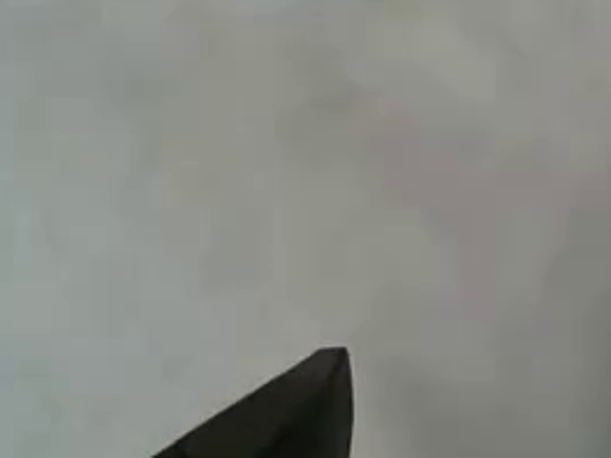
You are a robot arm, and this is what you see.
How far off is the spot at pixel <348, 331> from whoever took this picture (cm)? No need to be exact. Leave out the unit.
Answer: 16
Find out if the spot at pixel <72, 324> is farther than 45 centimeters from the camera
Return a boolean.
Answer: false
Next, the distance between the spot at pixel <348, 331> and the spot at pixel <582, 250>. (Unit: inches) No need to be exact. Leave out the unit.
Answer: 2
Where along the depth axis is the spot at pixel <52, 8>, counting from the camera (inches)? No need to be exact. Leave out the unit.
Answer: 9
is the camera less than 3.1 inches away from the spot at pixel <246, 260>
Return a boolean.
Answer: false
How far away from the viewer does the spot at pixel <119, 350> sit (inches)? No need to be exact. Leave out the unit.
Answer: 8
